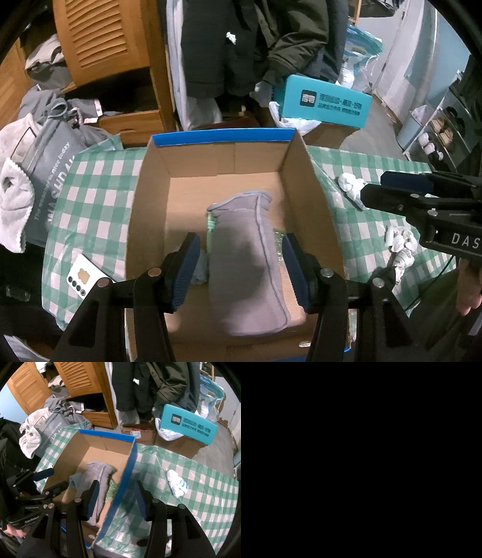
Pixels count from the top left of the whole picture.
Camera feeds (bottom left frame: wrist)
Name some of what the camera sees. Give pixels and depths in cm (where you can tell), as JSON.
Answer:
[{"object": "green checked cloth", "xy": [195, 479]}, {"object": "smaller blue-grey sock", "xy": [75, 480], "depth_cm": 29.9}]

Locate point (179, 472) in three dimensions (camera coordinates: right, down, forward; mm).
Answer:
(223, 48, 271)

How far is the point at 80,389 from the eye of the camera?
1.861ft

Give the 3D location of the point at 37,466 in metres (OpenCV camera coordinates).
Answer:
(-0.494, 0.044, 0.424)

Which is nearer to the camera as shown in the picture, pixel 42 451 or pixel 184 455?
pixel 42 451

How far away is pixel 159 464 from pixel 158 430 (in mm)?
242

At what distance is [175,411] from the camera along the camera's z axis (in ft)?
1.100

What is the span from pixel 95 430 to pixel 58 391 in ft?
2.249

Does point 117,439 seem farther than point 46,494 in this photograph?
Yes

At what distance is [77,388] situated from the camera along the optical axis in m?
0.573

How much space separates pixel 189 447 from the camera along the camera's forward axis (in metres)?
0.460

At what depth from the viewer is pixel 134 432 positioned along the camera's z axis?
674 mm

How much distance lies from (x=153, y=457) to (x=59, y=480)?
0.345 m

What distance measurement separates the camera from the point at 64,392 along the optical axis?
706 mm

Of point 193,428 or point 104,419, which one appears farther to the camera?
point 104,419

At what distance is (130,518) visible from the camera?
233 mm

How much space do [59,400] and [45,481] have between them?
2.367 ft

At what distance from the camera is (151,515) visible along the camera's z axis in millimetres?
63
